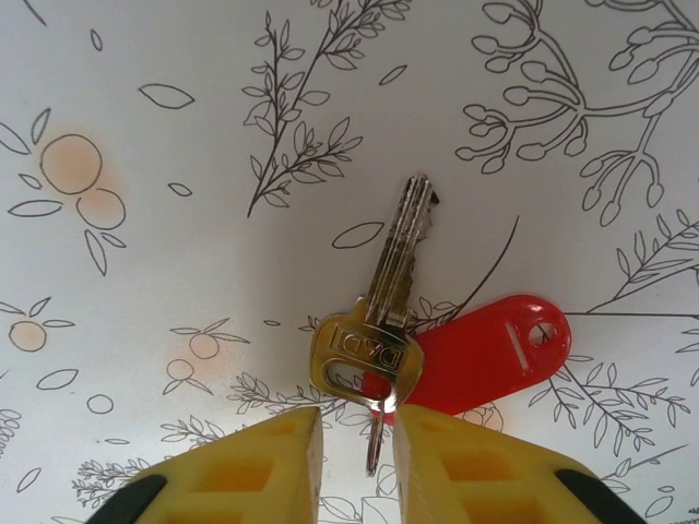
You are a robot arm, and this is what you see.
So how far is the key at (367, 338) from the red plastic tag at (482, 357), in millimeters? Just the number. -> 26
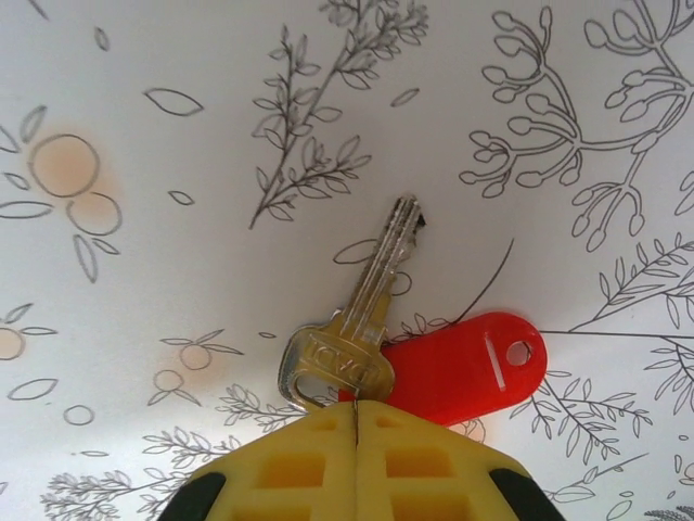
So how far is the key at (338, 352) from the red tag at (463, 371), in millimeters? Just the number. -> 29
